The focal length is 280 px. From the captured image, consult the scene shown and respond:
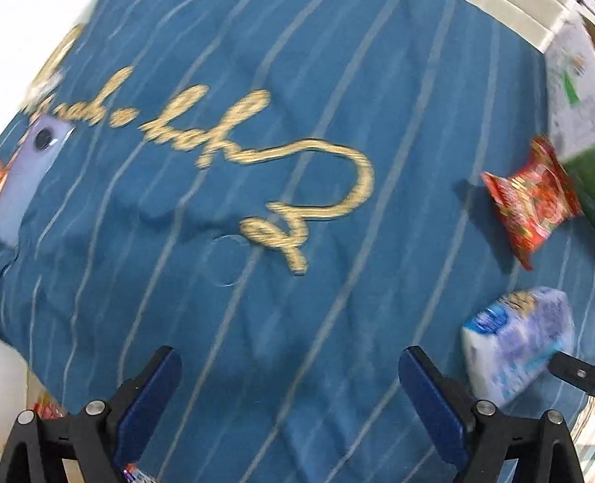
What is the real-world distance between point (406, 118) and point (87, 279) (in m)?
0.30

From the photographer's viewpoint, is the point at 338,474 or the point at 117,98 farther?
the point at 117,98

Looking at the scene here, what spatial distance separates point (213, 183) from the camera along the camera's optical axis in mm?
195

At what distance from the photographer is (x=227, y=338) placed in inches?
7.52

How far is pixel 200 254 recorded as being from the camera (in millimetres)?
195

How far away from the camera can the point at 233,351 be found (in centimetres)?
18.9

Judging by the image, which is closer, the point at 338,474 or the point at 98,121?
the point at 338,474

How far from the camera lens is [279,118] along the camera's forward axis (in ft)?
0.65

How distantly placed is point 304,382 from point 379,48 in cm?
27.8

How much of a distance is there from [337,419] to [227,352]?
3.77 inches

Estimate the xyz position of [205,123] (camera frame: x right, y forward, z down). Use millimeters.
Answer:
(-72, 202, -95)

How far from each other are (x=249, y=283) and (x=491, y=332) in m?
0.18

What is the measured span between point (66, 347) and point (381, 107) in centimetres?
36.0

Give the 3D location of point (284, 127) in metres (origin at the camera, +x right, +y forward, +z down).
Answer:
(-0.009, 0.196, -0.084)

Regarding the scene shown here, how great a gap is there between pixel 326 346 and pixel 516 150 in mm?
236

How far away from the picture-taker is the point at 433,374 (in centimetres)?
8.1

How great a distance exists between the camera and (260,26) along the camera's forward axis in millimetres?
197

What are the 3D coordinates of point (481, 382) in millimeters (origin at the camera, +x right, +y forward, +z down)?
(138, 157, 100)

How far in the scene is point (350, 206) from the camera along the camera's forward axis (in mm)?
194

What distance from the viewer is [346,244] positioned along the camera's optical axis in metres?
0.19
